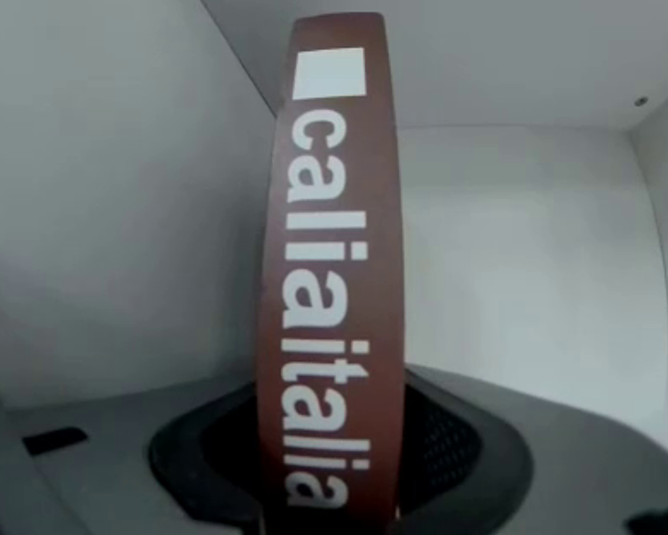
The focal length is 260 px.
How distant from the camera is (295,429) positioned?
70 mm

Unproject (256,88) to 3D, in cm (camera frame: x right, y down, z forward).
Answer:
(-5.3, -11.9, 14.7)

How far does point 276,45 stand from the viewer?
4.71 inches

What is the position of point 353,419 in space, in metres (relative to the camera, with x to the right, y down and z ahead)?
(0.005, 0.043, 0.068)

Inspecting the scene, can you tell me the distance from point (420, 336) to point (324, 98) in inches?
6.52

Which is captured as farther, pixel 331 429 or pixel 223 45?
pixel 223 45

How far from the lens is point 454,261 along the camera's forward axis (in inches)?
7.13

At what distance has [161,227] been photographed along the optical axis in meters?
0.083

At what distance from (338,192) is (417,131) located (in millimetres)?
162

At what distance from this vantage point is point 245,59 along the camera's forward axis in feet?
0.412

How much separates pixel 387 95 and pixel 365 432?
0.107m

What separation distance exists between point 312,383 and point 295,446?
0.021m

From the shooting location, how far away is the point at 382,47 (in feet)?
0.263

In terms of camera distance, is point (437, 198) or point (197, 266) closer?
point (197, 266)

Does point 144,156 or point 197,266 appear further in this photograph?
point 197,266

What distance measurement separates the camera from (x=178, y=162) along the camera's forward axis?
0.089 metres

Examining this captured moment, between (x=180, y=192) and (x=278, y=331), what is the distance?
6.8 cm

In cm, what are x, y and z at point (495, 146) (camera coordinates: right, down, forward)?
(13.3, -9.7, 17.7)

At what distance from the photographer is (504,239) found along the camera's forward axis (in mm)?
174

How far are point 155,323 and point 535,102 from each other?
28.4 cm

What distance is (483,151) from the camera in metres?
0.179

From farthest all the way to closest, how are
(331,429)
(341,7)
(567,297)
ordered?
(567,297)
(341,7)
(331,429)

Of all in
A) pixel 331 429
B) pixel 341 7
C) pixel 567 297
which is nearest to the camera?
pixel 331 429
